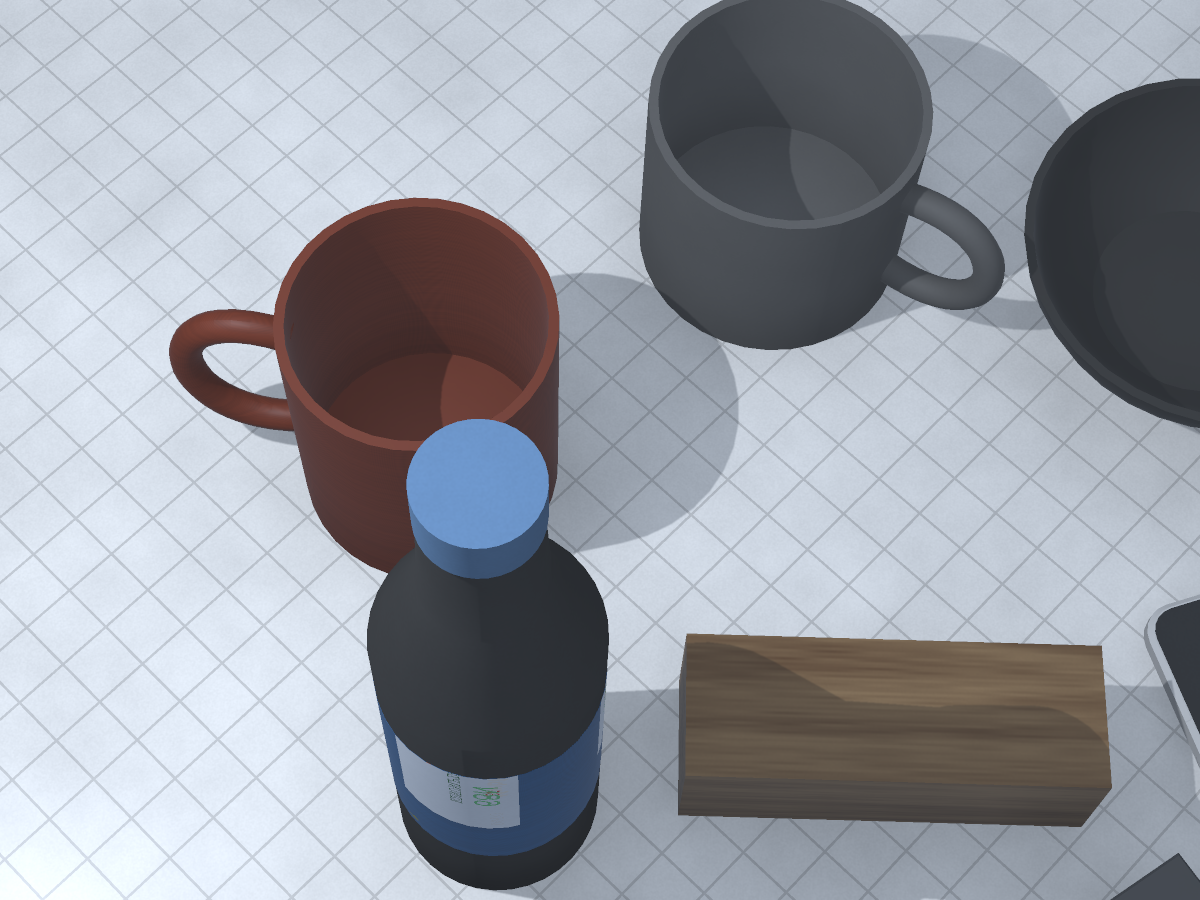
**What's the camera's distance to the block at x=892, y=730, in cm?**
66.1

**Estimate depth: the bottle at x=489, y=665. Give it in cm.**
53.2

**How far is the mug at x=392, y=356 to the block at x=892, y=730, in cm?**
20.7

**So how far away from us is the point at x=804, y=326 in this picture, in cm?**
74.6

